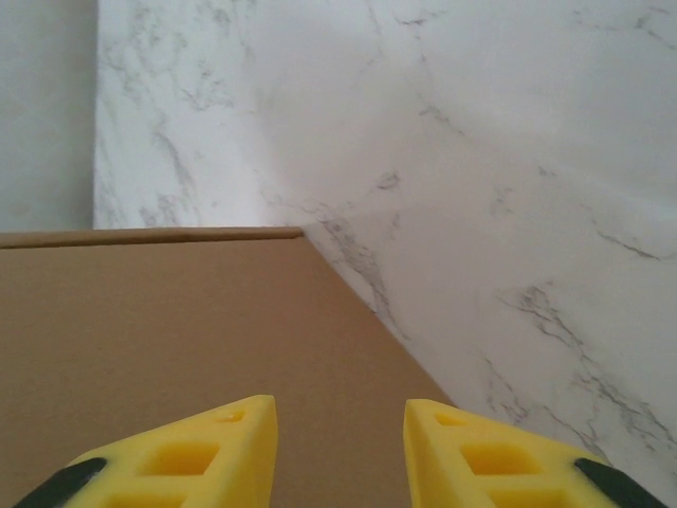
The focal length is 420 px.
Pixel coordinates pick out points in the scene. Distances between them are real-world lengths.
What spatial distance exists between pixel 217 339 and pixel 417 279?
9.6 centimetres

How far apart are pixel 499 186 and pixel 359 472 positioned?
0.388 feet

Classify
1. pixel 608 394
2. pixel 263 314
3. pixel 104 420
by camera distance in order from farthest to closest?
pixel 263 314 > pixel 608 394 > pixel 104 420

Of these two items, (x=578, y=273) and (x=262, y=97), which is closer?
(x=578, y=273)

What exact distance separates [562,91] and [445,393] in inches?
5.34

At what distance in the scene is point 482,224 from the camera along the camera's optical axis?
0.568 ft

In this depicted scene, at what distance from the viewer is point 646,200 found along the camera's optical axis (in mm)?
132

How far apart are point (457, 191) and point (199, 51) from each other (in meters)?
0.248

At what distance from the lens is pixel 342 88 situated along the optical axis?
0.219m

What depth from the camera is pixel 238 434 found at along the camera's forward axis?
71mm

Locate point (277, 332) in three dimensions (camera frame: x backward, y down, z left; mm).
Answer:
(-174, 31, 25)

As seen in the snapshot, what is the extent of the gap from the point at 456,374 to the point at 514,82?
0.125 meters

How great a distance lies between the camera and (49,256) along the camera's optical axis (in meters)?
0.153

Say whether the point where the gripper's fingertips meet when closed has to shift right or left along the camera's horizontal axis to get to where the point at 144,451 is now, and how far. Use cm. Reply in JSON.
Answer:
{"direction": "left", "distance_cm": 3.2}

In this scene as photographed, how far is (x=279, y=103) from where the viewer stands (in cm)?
25.8

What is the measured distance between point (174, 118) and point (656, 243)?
0.358 meters

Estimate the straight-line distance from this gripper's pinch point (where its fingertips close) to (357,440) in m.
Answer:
0.061

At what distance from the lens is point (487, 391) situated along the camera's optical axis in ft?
0.593

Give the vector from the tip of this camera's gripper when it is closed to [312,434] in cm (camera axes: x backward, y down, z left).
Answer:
(-4.6, 2.3, 0.9)

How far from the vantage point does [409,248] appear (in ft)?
0.659

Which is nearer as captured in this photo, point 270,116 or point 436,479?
point 436,479

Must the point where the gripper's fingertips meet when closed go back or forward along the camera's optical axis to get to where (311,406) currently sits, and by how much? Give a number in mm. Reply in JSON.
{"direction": "forward", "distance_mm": 56}

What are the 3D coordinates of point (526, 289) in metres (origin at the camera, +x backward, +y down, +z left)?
(-0.163, 0.013, -0.074)

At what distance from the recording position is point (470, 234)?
0.177 metres

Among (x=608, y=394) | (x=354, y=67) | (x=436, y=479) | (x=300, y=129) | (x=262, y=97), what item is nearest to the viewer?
(x=436, y=479)

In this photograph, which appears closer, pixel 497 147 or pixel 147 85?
pixel 497 147

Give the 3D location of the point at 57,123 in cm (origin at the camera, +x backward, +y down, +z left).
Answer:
(-53.6, -17.5, 36.5)
